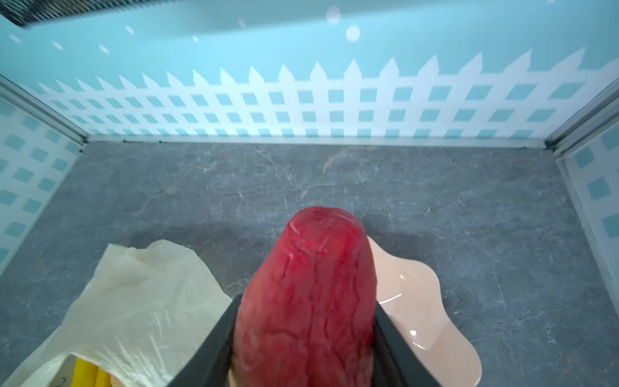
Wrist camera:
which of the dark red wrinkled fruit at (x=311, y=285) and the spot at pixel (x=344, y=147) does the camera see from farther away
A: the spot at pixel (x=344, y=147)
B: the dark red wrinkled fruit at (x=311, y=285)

A

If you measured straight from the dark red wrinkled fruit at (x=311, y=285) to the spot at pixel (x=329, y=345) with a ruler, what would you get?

1.6 cm.

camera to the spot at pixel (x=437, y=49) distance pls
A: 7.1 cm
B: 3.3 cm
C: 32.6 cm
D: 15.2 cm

C

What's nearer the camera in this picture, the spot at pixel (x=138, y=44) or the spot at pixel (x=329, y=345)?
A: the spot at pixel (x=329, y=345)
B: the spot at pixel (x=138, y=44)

A

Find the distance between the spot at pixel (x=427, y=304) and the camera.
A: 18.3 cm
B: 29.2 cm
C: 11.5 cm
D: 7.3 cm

B

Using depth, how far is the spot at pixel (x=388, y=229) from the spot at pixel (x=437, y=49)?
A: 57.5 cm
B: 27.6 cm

B

